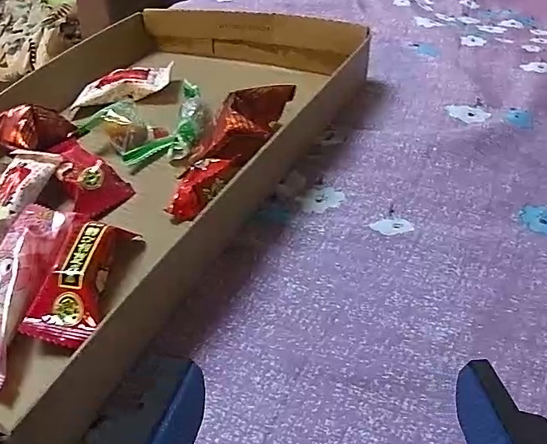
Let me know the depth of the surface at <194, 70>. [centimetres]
The depth is 36.1 centimetres.

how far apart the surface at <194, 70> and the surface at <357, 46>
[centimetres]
Somewhere around 12.6 centimetres.

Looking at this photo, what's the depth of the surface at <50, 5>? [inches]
Roughly 73.9 inches from the viewpoint.

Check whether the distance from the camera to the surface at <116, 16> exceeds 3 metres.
No

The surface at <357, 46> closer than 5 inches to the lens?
No

